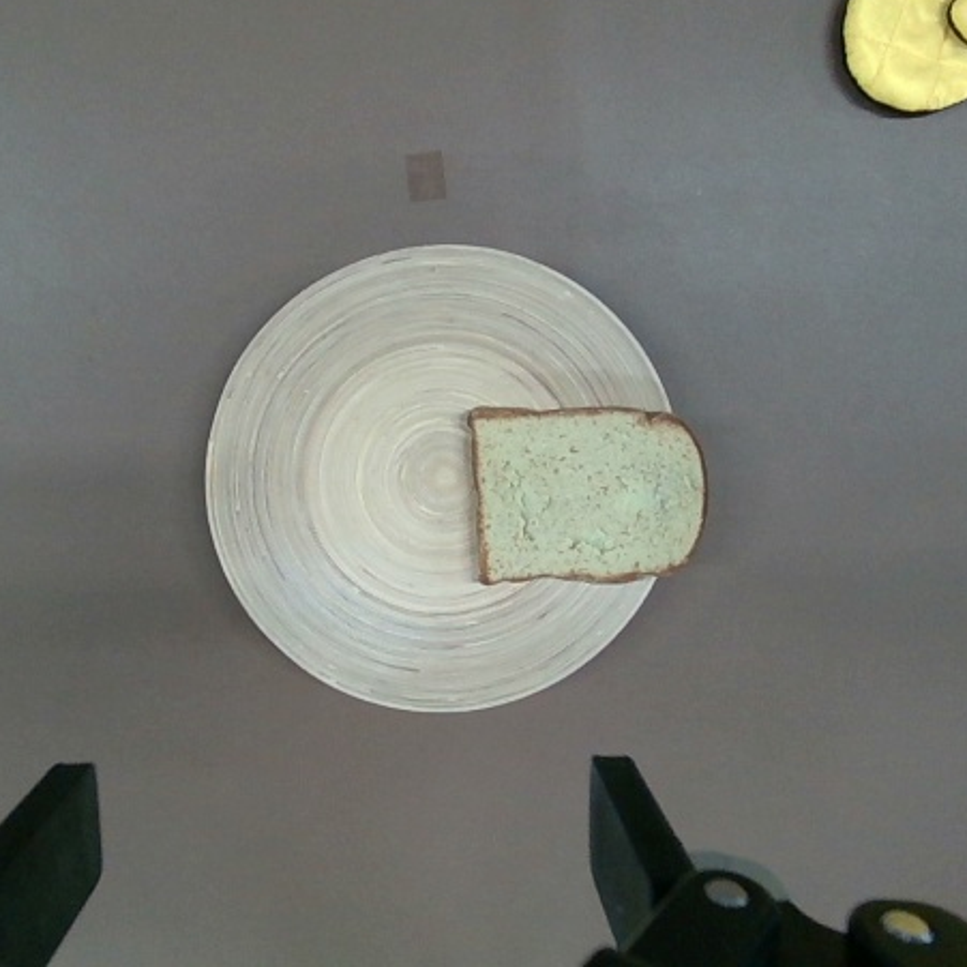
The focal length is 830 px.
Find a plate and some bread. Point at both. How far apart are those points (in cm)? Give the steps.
Plate: at (339, 485), depth ≈ 55.5 cm
Bread: at (588, 494), depth ≈ 51.9 cm
Difference across the image ≈ 15.8 cm
Depth difference = 55.5 − 51.9 = 3.6 cm
Total distance = √(difference across the image² + depth difference²) = √(15.8² + 3.6²) = 16.2 cm
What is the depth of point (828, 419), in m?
0.55
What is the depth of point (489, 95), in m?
0.52
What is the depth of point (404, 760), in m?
0.60
